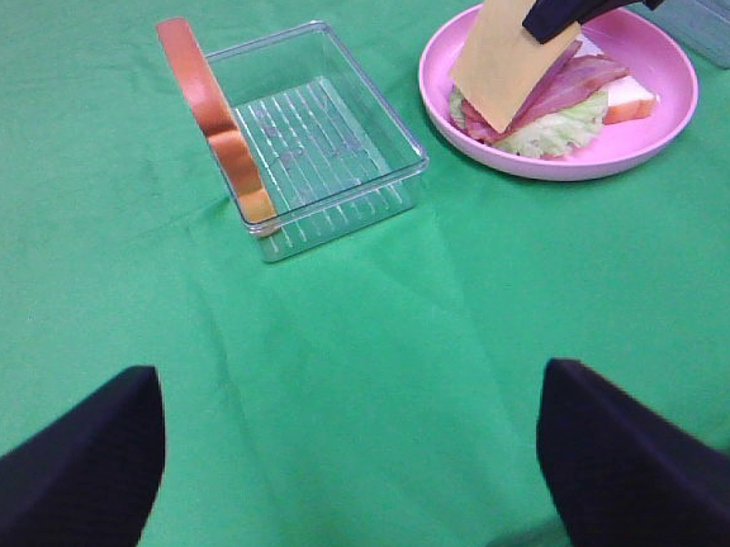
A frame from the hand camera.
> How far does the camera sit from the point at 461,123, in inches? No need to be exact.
Around 19 in.
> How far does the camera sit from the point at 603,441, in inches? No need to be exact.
Around 4 in.
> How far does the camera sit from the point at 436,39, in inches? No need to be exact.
Around 21 in.
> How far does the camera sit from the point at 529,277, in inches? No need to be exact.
Around 17 in.
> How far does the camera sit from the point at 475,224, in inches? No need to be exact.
Around 18 in.
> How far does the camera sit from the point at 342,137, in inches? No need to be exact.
Around 20 in.
